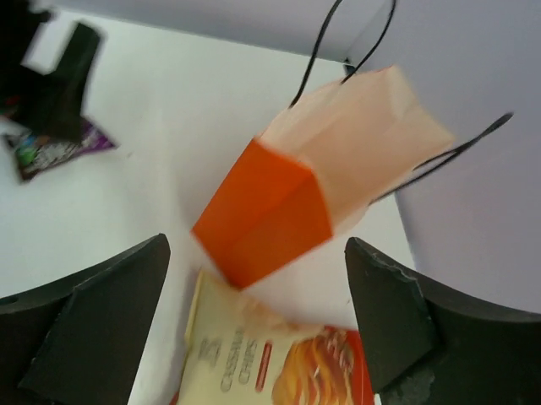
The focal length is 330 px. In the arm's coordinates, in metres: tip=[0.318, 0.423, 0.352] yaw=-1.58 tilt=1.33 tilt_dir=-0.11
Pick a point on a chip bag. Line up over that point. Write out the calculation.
Chip bag: pixel (250, 358)
Going straight down, the gripper lands at: (161, 314)
Error right in the picture ≈ 0.091 m
Error up in the picture ≈ -0.048 m
Picture right, in the arm's axes = (cos(yaw), sin(yaw)) = (cos(-1.58), sin(-1.58)) = (-0.009, -1.000)
Picture up, in the arm's axes = (-sin(yaw), cos(yaw)) = (1.000, -0.009)
Move = error right · picture right + error up · picture up = 0.091 · (-0.009, -1.000) + (-0.048) · (1.000, -0.009) = (-0.049, -0.091) m
Goal = tip + move = (0.318, 0.423) + (-0.049, -0.091) = (0.269, 0.332) m
Length of the move = √((-0.049)² + (-0.091)²) = 0.103 m
Lined up to begin with (within 0.02 m)? 0.103 ≥ 0.02, so no
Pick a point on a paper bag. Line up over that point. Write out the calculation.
Paper bag: pixel (305, 180)
Going straight down, the gripper lands at: (161, 314)
Error right in the picture ≈ 0.062 m
Error up in the picture ≈ 0.078 m
Picture right, in the arm's axes = (cos(yaw), sin(yaw)) = (cos(-1.58), sin(-1.58)) = (-0.009, -1.000)
Picture up, in the arm's axes = (-sin(yaw), cos(yaw)) = (1.000, -0.009)
Move = error right · picture right + error up · picture up = 0.062 · (-0.009, -1.000) + 0.078 · (1.000, -0.009) = (0.077, -0.063) m
Goal = tip + move = (0.318, 0.423) + (0.077, -0.063) = (0.395, 0.360) m
Length of the move = √(0.077² + (-0.063)²) = 0.099 m
Lined up to begin with (within 0.02 m)? 0.099 ≥ 0.02, so no
